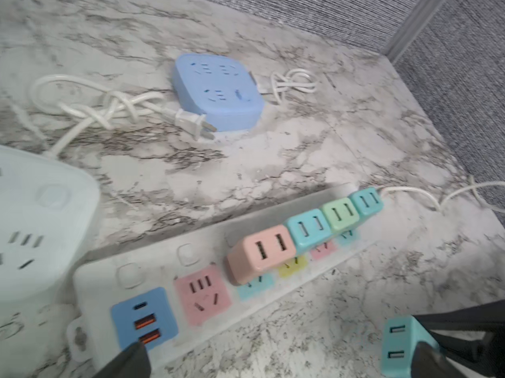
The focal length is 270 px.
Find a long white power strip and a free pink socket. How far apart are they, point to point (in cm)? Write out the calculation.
Long white power strip: pixel (160, 292), depth ~ 18.6 cm
Free pink socket: pixel (200, 289), depth ~ 20.0 cm
Gap in the image plane ~ 2.4 cm
Depth gap = 20.0 - 18.6 = 1.4 cm
Straight-line distance = sqrt(gap in the image plane**2 + depth gap**2) = sqrt(2.4**2 + 1.4**2) = 2.8 cm
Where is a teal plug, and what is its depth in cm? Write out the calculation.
Location: (406, 332)
Edge pixels: (381, 368), (421, 325)
Size in pixels = sqrt((421 - 381)**2 + (368 - 325)**2) = 59 px
True size ~ 3.8 cm
Depth = focal length * true size / size in pixels = 270 * 3.8 / 59 = 17.4 cm
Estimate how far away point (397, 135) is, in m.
0.520
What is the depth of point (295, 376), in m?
0.228
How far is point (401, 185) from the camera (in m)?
0.442
